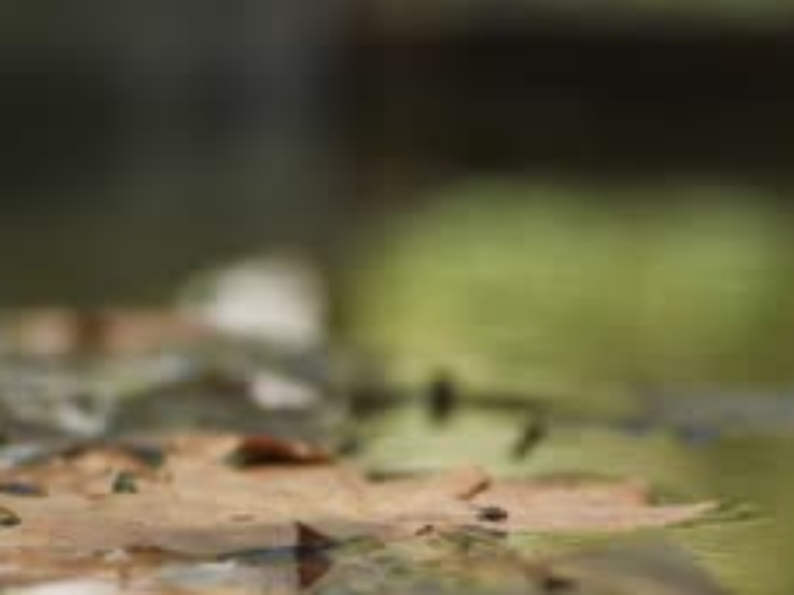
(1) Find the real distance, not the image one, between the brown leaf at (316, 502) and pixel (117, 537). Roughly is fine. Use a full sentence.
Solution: The straight-line distance between the brown leaf at (316, 502) and pixel (117, 537) is 62 millimetres.
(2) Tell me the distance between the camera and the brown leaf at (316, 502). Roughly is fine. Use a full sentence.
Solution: The camera is separated from the brown leaf at (316, 502) by 871 millimetres.
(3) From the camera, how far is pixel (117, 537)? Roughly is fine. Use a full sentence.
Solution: The distance between the camera and pixel (117, 537) comes out to 820 millimetres.
